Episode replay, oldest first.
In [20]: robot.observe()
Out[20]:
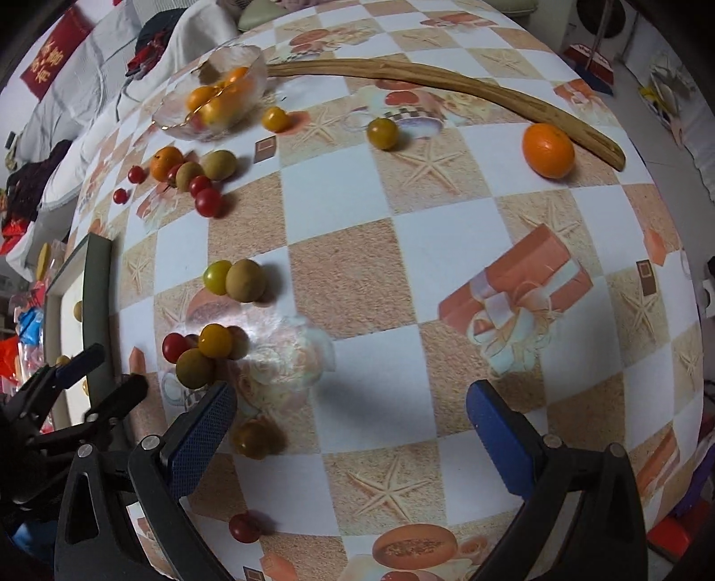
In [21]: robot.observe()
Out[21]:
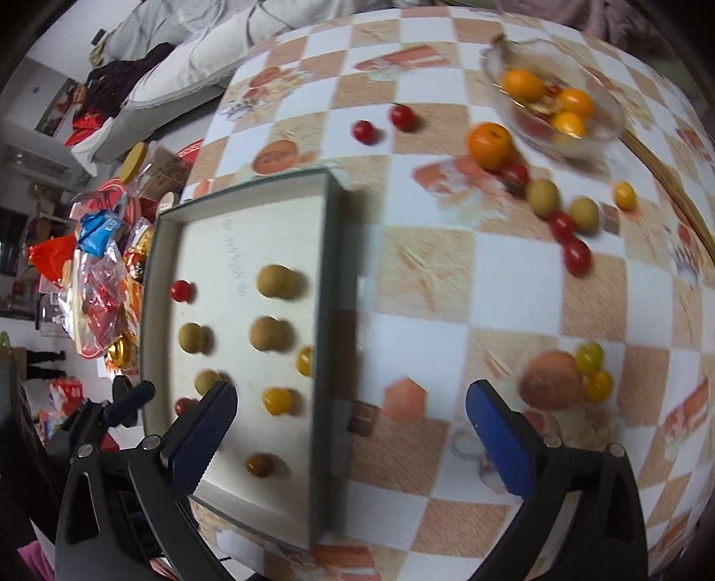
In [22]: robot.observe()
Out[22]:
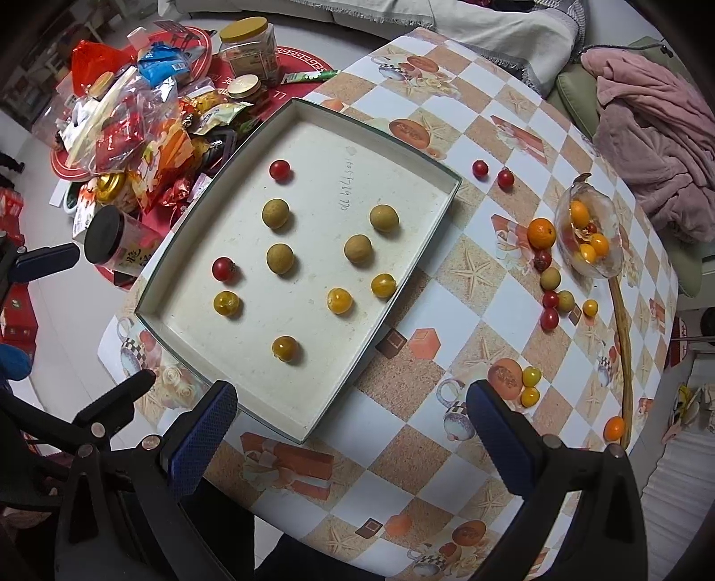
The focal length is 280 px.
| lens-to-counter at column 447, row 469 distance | 242 millimeters |
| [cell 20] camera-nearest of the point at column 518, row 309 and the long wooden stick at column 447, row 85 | the point at column 518, row 309 |
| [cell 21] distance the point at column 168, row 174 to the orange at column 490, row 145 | 642 millimeters |
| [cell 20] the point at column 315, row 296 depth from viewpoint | 158 millimeters |
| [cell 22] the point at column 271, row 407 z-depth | 242 millimeters |
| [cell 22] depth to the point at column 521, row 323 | 259 millimeters |
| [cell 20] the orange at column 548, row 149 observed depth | 114 millimeters |
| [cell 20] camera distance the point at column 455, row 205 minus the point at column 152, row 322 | -38 millimeters |
